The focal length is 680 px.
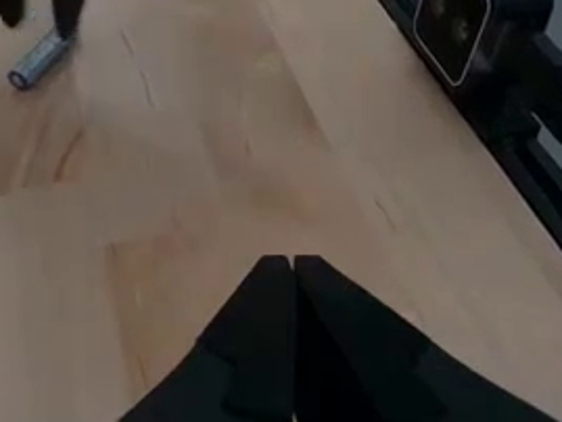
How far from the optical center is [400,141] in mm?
270

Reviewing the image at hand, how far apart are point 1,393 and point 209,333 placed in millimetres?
151

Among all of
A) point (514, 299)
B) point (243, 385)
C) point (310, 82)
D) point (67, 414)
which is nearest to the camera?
point (243, 385)

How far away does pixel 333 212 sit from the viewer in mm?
247

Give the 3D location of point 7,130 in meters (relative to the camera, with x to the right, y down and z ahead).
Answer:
(-0.113, -0.033, 0.270)

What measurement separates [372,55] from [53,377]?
7.50 inches

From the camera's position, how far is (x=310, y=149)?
266 millimetres

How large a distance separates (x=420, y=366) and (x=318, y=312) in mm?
17

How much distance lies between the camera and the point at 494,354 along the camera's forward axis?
0.699 ft

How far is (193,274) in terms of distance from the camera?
22.8cm

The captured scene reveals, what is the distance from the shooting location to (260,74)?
295 millimetres

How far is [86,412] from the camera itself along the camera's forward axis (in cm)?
19.7

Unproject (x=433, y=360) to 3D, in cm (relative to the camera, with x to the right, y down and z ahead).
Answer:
(1.6, 1.5, 7.3)

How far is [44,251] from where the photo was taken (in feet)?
0.764

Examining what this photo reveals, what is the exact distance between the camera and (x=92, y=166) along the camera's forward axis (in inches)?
10.19

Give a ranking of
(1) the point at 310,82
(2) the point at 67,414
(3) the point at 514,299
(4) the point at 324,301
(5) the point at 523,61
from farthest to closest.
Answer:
(1) the point at 310,82
(5) the point at 523,61
(3) the point at 514,299
(2) the point at 67,414
(4) the point at 324,301

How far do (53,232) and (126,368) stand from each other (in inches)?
2.42

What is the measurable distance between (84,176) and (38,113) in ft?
0.143

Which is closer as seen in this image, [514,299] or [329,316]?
[329,316]

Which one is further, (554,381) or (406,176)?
(406,176)

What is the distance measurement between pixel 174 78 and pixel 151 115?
2.6cm

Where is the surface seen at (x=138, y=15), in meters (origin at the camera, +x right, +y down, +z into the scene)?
(-0.070, -0.096, 0.322)
